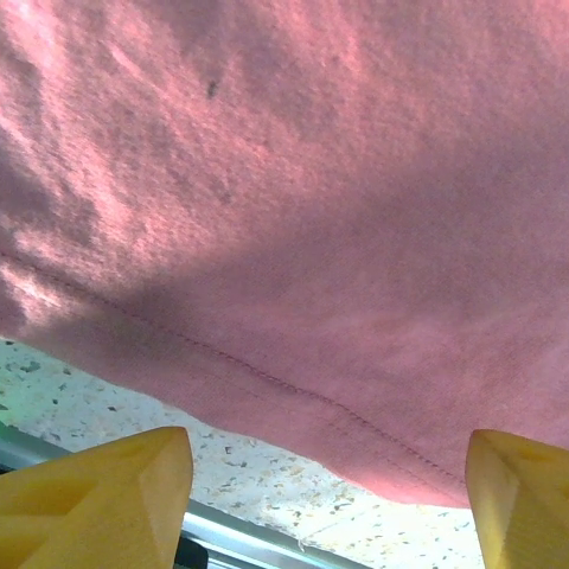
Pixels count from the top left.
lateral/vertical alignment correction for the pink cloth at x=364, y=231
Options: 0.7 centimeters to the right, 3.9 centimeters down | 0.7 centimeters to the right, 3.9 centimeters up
0.7 centimeters to the right, 3.9 centimeters up
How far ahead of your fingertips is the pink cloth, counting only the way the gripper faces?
2.4 centimeters.
